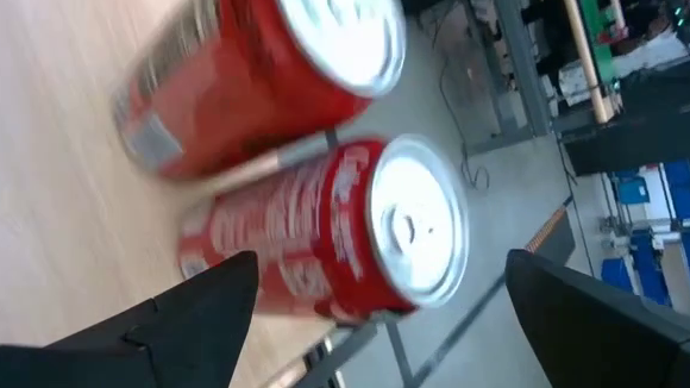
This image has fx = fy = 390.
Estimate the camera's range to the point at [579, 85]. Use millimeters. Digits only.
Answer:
2098
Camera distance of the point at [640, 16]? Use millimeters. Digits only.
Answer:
2025
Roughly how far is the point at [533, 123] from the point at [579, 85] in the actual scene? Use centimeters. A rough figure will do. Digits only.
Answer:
30
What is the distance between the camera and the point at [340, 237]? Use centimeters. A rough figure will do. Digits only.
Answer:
11
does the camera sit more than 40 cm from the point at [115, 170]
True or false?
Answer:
False
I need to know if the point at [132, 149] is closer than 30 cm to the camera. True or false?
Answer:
True
